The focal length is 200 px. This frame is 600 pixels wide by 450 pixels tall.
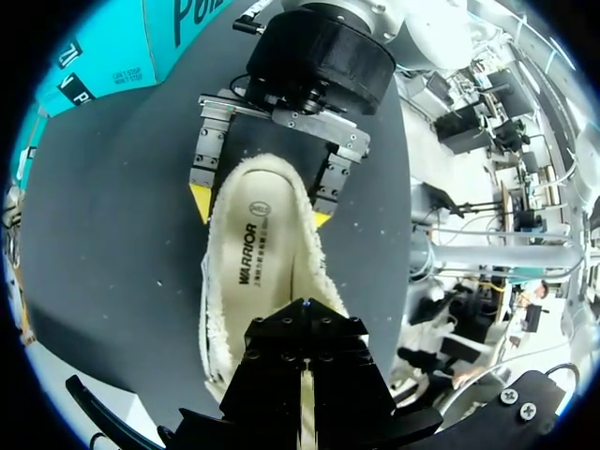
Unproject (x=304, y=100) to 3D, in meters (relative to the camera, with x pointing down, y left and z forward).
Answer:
(-0.062, 0.001, 0.080)

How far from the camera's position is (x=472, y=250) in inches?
27.13

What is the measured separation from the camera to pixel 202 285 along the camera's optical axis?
16.5cm

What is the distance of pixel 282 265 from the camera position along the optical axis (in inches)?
6.57

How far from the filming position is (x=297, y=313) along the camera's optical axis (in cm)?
9.1

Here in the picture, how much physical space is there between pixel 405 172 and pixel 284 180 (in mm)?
216

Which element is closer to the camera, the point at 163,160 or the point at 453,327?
the point at 163,160

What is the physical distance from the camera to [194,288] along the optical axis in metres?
0.162

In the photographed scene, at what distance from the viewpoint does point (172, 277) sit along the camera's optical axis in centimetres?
15.4

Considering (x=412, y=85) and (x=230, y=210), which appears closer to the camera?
(x=230, y=210)

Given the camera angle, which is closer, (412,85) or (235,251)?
(235,251)

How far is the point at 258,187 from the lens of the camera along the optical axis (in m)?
0.156

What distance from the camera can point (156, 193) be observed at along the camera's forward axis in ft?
0.492

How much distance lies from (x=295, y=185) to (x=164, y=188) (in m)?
0.129

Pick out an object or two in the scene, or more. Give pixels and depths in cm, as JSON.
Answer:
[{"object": "shoe", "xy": [254, 244], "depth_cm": 16.1}]

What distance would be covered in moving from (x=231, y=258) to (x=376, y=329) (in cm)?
21.6

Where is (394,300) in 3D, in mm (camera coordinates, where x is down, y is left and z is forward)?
(101, -128, 255)

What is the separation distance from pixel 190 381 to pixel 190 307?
0.098 m
